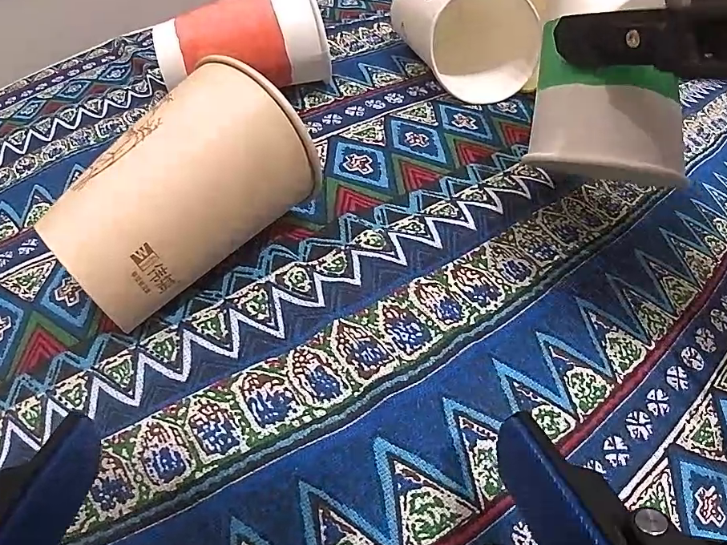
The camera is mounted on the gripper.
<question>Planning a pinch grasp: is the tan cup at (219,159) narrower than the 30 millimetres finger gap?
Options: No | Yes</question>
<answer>No</answer>
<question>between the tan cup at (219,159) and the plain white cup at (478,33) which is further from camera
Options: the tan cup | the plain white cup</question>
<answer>the plain white cup</answer>
